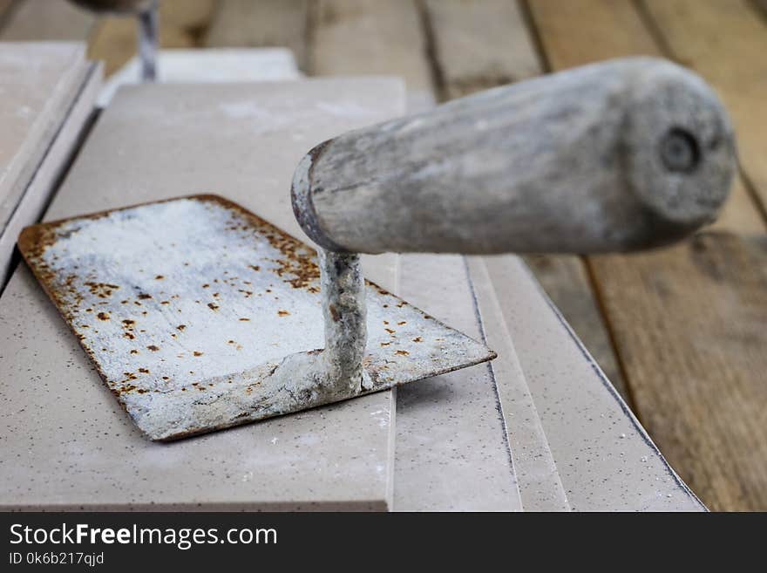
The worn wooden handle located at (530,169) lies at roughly 41 cm from the camera.
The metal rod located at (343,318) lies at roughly 50 cm from the camera.
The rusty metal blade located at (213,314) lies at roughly 57 cm from the camera.
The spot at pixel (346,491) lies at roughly 48 cm from the camera.
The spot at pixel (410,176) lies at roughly 43 cm from the camera.
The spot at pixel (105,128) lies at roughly 76 cm from the camera.
